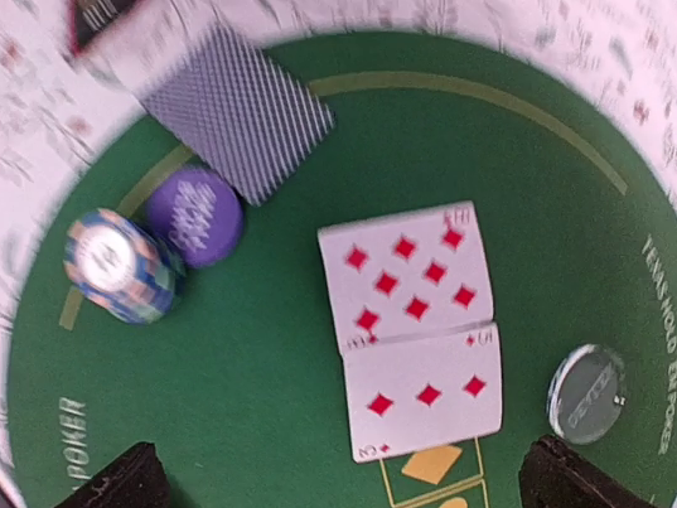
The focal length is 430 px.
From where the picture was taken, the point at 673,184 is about 24.9 cm away.
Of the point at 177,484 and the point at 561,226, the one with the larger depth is the point at 561,226.
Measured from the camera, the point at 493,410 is 21.5 cm away.
